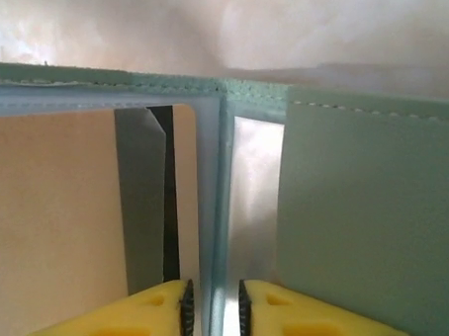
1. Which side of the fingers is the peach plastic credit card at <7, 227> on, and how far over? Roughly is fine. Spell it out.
thirty-nine millimetres to the left
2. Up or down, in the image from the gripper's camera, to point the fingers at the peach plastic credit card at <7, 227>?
up
